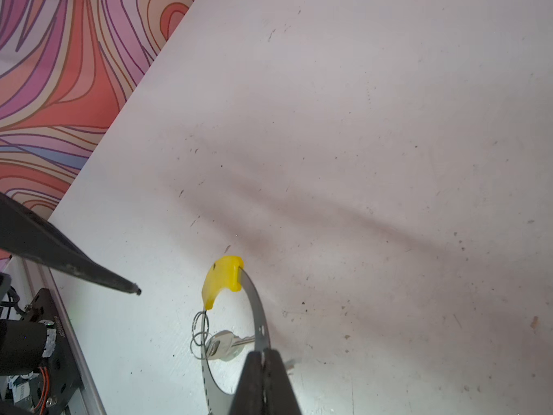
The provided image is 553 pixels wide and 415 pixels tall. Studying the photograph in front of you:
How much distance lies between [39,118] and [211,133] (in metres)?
0.396

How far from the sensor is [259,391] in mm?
73

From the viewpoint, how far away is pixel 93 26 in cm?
52.7

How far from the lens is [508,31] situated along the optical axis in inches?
10.13

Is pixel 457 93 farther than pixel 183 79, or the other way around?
pixel 183 79

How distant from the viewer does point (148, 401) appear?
0.884ft

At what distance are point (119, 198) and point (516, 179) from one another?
491 mm

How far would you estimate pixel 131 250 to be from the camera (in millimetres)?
373

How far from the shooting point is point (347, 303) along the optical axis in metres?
0.226

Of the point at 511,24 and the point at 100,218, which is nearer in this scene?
the point at 511,24

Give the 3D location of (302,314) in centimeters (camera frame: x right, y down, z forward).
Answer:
(2.1, 8.7, 23.8)

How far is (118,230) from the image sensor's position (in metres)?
0.405

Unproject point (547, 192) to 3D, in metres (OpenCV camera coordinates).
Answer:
(0.184, -0.010, 0.200)

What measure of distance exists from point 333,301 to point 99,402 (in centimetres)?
29.0

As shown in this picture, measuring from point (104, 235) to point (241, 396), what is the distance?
1.432 feet

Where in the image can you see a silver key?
[224, 344]

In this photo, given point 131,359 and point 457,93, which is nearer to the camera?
point 457,93

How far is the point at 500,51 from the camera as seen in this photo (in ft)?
0.831
